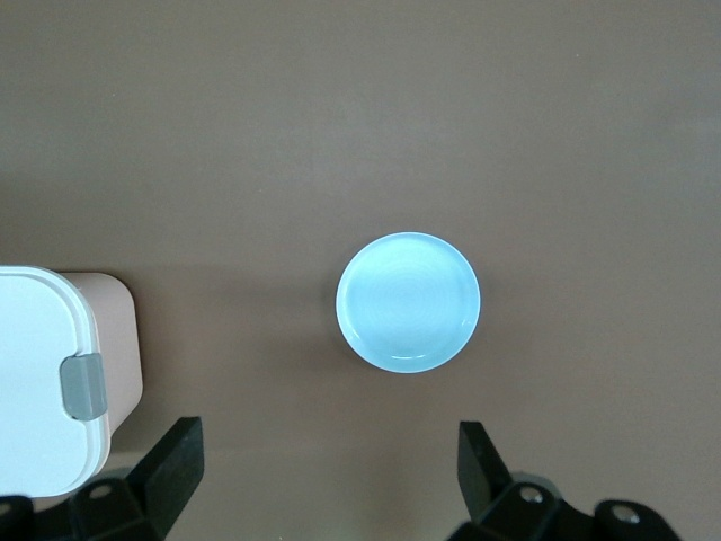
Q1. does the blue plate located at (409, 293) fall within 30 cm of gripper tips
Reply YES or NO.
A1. NO

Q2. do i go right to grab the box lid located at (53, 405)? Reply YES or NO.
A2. NO

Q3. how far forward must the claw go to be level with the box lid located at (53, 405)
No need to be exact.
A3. Roughly 10 in ahead of the tips.

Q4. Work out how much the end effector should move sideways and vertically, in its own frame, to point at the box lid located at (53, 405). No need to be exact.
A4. The gripper should go 11 in to the left and 4 in down.

